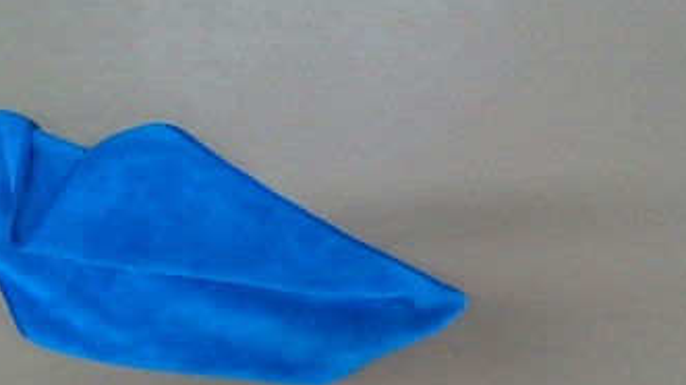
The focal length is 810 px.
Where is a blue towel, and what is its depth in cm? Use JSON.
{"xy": [137, 253], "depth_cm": 55.3}
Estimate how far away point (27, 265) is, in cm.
55.4
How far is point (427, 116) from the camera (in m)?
0.554
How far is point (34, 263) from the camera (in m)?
0.554
